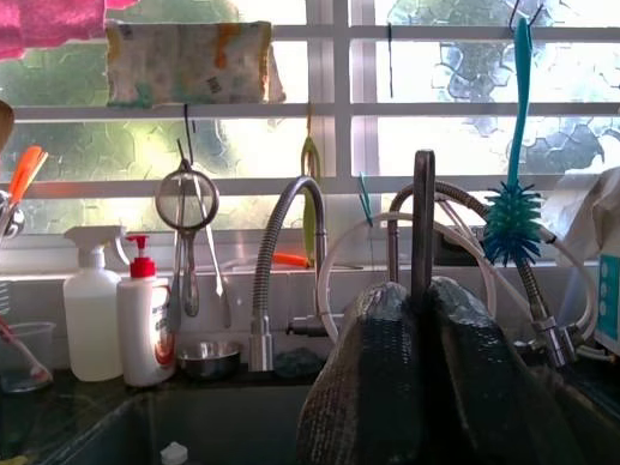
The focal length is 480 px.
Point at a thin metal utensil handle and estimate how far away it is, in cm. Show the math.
Position in the image: (422, 221)
Edge pixels: (421, 299), (424, 150)
Span in pixels = √((424 − 421)² + (299 − 150)²) = 149 px
Physical span ≈ 3.0 cm
Depth = focal length × physical span / span in pixels = 480 × 3.0 / 149 = 9.7 cm
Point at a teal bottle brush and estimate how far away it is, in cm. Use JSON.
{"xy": [512, 207], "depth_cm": 48.3}
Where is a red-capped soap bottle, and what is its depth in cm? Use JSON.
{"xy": [144, 316], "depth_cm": 57.5}
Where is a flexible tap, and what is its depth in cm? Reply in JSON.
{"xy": [263, 269], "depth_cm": 44.9}
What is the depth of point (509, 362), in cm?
6.8
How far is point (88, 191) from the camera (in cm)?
62.5
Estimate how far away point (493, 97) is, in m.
0.69
